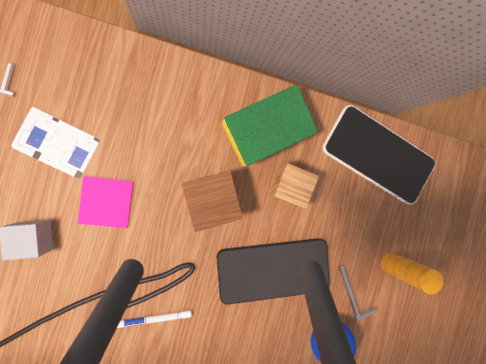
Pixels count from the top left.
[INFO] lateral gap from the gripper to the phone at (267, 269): right by 36 millimetres
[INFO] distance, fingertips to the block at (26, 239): 322 millimetres
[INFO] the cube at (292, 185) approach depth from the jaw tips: 254 millimetres
